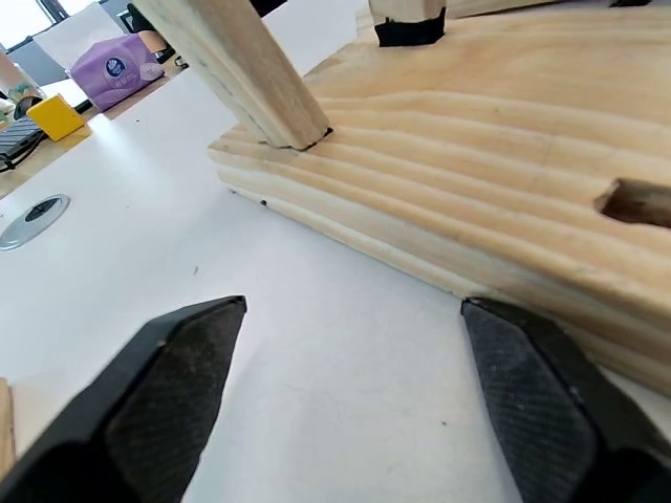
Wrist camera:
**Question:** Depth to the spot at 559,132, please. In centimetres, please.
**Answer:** Approximately 9.1 centimetres

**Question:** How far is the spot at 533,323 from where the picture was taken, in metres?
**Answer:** Approximately 0.069 metres

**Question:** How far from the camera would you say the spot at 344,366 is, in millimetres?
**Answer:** Approximately 98 millimetres

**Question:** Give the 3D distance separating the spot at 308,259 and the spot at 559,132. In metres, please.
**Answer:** Approximately 0.092 metres

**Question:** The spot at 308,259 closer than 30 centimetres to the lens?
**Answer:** Yes

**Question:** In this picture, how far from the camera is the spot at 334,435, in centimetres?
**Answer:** Approximately 8.8 centimetres

